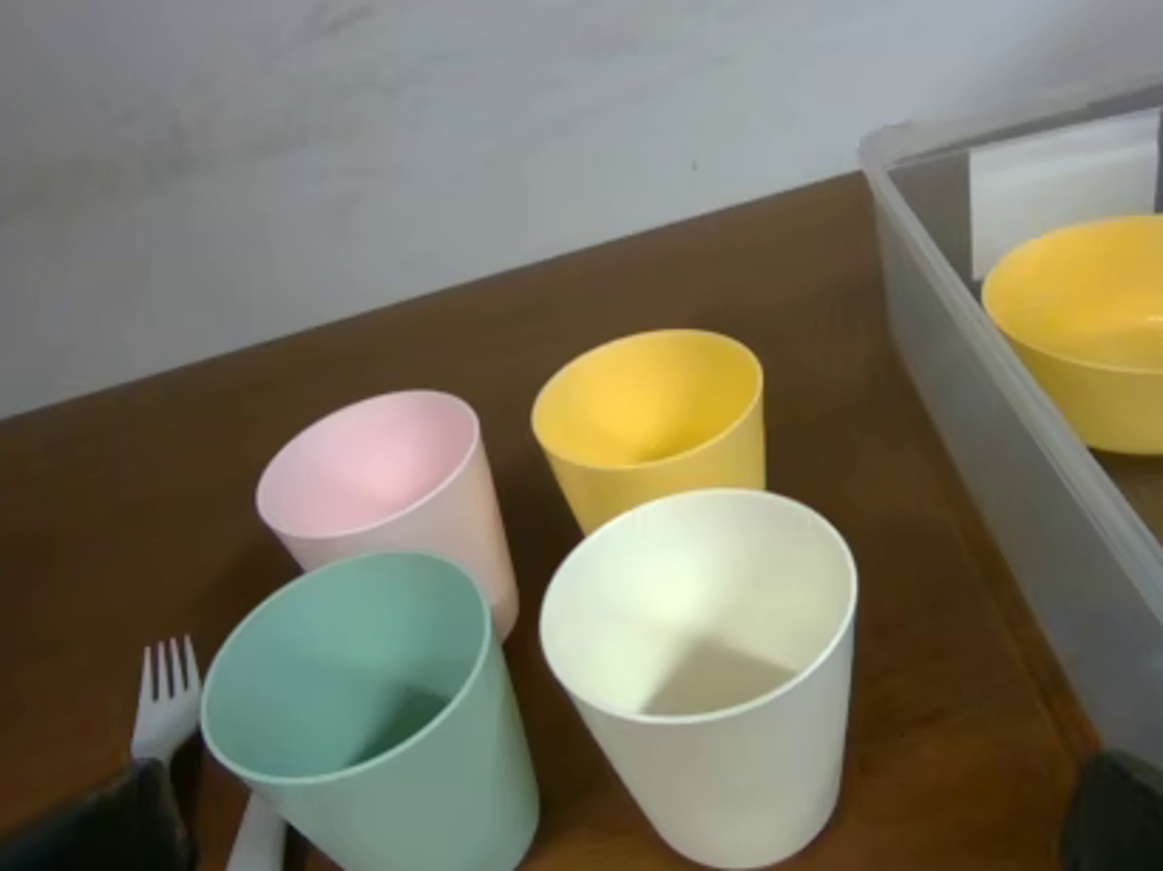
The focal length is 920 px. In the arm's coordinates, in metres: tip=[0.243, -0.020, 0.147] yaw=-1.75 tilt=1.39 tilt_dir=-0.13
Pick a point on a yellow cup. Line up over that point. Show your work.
Yellow cup: at (648, 409)
Where the gripper would land: below the picture
Gap right in the picture ≈ -0.018 m
Gap up in the picture ≈ 0.228 m
Picture right, in the arm's axes = (cos(yaw), sin(yaw)) = (cos(-1.75), sin(-1.75)) = (-0.178, -0.984)
Picture up, in the arm's axes = (-sin(yaw), cos(yaw)) = (0.984, -0.178)
Move = gap right * picture right + gap up * picture up = -0.018 * (-0.178, -0.984) + 0.228 * (0.984, -0.178) = (0.228, -0.023) m
New position = tip + move = (0.243, -0.020) + (0.228, -0.023) = (0.471, -0.043) m
Distance to move = sqrt(0.228^2 + (-0.023)^2) = 0.229 m
Lined up before moving (within 0.02 m)? 0.229 >= 0.02, so no
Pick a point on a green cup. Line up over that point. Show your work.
Green cup: at (364, 730)
Where the gripper would land: below the picture
Gap right in the picture ≈ -0.117 m
Gap up in the picture ≈ 0.128 m
Picture right, in the arm's axes = (cos(yaw), sin(yaw)) = (cos(-1.75), sin(-1.75)) = (-0.178, -0.984)
Picture up, in the arm's axes = (-sin(yaw), cos(yaw)) = (0.984, -0.178)
Move = gap right * picture right + gap up * picture up = -0.117 * (-0.178, -0.984) + 0.128 * (0.984, -0.178) = (0.147, 0.092) m
New position = tip + move = (0.243, -0.020) + (0.147, 0.092) = (0.390, 0.072) m
Distance to move = sqrt(0.147^2 + 0.092^2) = 0.173 m
Lined up before moving (within 0.02 m)? 0.173 >= 0.02, so no
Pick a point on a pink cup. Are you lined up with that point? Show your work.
Pink cup: at (378, 486)
Where the gripper would land: below the picture
Gap right in the picture ≈ -0.120 m
Gap up in the picture ≈ 0.215 m
Picture right, in the arm's axes = (cos(yaw), sin(yaw)) = (cos(-1.75), sin(-1.75)) = (-0.178, -0.984)
Picture up, in the arm's axes = (-sin(yaw), cos(yaw)) = (0.984, -0.178)
Move = gap right * picture right + gap up * picture up = -0.120 * (-0.178, -0.984) + 0.215 * (0.984, -0.178) = (0.233, 0.080) m
New position = tip + move = (0.243, -0.020) + (0.233, 0.080) = (0.476, 0.060) m
Distance to move = sqrt(0.233^2 + 0.080^2) = 0.246 m
Lined up (within 0.02 m)? 0.246 >= 0.02, so no
